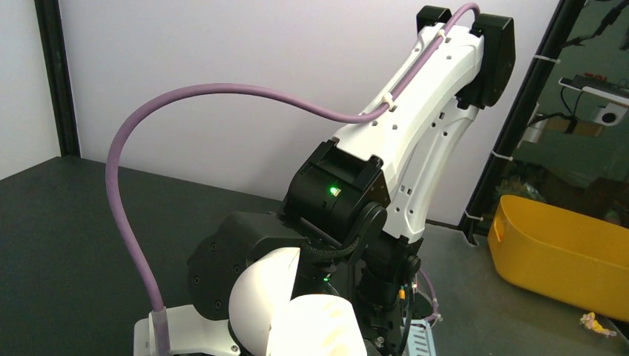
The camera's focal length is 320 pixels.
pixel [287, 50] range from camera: 68.0 cm.
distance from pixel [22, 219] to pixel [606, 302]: 104.2 cm.
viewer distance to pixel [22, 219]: 54.8 cm.
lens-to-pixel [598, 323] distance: 56.8 cm.
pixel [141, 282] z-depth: 47.9 cm.
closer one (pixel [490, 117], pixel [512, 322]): Pixel [512, 322].
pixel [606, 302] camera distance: 57.9 cm.
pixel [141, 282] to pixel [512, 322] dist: 60.9 cm.
